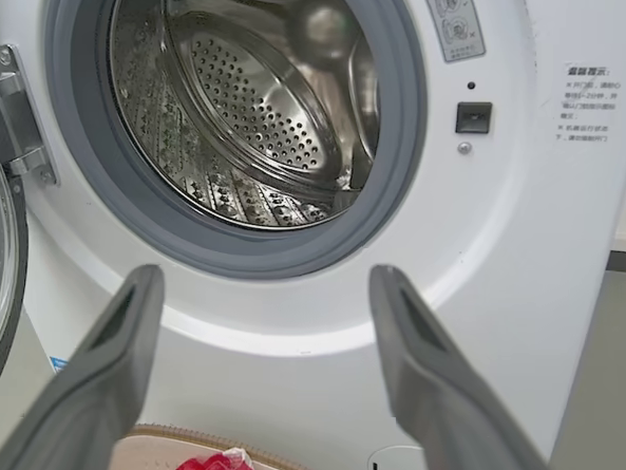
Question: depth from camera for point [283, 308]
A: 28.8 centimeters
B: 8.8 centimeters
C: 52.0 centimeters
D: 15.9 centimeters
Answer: C: 52.0 centimeters

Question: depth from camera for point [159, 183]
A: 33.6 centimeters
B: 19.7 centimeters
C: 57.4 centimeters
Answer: C: 57.4 centimeters

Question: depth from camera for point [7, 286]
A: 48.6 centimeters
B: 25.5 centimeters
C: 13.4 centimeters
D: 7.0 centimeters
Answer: A: 48.6 centimeters

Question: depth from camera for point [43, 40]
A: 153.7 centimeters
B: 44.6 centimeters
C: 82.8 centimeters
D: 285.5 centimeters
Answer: B: 44.6 centimeters

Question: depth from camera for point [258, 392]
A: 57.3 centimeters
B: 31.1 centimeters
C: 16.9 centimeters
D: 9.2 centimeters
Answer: A: 57.3 centimeters

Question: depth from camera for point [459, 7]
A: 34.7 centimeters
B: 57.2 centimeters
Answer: A: 34.7 centimeters

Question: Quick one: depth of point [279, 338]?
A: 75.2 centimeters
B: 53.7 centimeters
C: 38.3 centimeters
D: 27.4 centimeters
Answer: B: 53.7 centimeters

